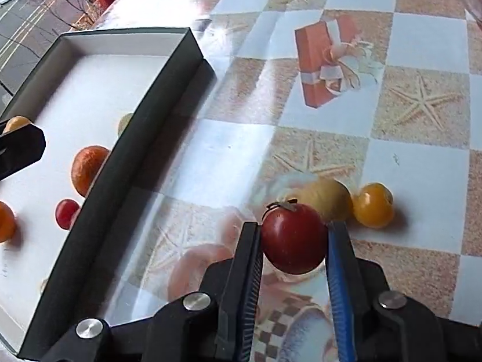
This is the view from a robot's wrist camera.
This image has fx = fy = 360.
Question: If you set aside whichever of the tan fruit at 331,198 and the red tomato at 295,240 is farther from the camera, is the tan fruit at 331,198 what remains?
Answer: no

Question: If the camera's view of one object were obstructed by the other after lining them up, which would be getting obstructed, the red tomato at 295,240 or the tan fruit at 331,198?
Answer: the tan fruit

Question: The box at 124,152 would fall on which page of a book spread, left or right, if the image is printed as-is?
Answer: left

Question: A list of the two items meant to run from right to left was accidentally written left to right. Which item heads that mistaken list, the small orange fruit at 373,205 or the red tomato at 295,240?
Answer: the red tomato

Question: Which side, right or left, should the arm veer to deliberately nudge the box at 124,152?
Answer: left

